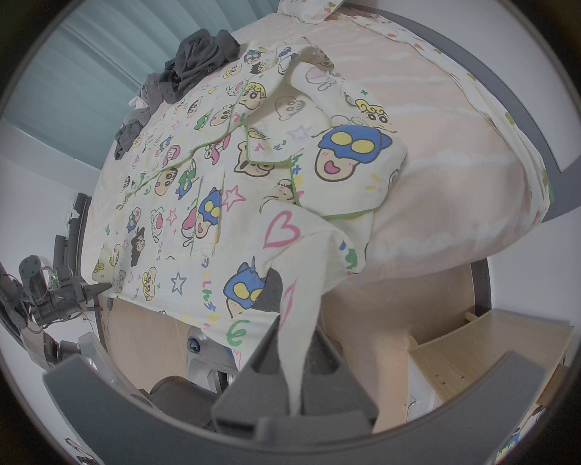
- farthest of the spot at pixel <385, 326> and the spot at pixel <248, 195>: spot at pixel <385, 326>
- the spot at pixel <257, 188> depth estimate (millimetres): 131
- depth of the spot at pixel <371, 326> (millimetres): 438
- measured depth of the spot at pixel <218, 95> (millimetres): 215
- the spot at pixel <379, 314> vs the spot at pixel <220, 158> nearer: spot at pixel <220, 158>
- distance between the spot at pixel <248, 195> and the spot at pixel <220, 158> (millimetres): 72
